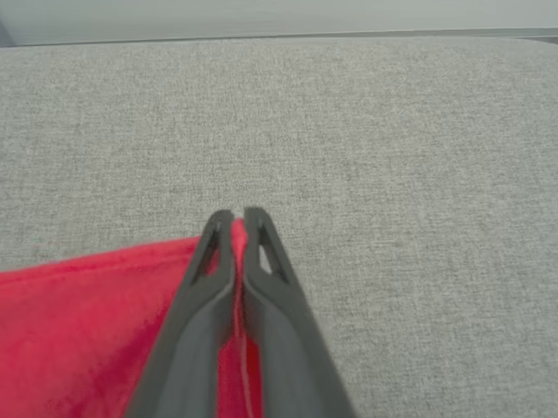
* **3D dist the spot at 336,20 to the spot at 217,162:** 48.1 cm.
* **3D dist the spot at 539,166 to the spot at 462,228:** 6.1 cm.
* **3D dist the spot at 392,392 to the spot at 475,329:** 4.5 cm.
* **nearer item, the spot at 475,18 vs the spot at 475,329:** The spot at 475,329.
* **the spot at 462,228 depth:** 19.8 cm.
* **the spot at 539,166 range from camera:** 22.2 cm.
